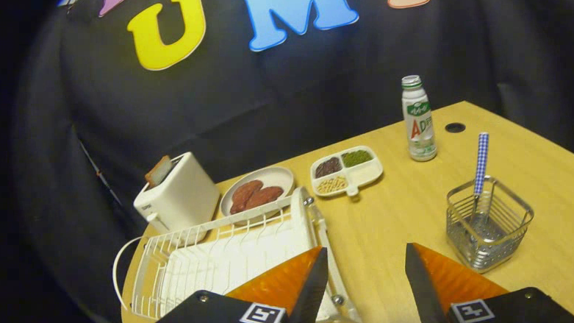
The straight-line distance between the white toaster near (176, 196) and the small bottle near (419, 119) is 20.1 inches.
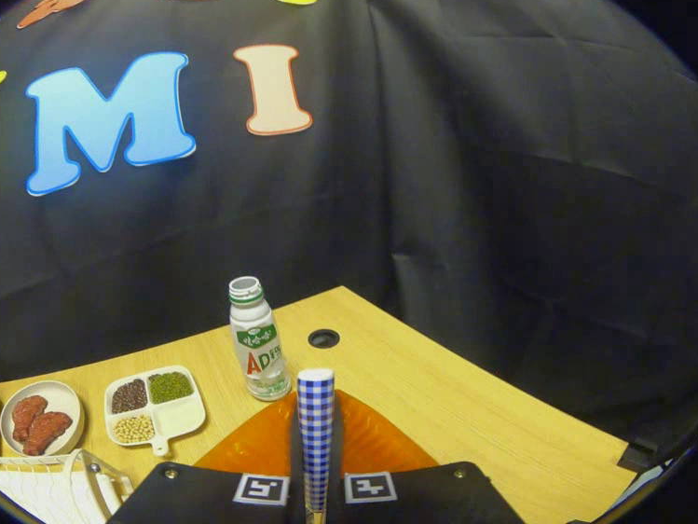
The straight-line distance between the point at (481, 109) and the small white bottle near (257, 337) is 28.8 inches.
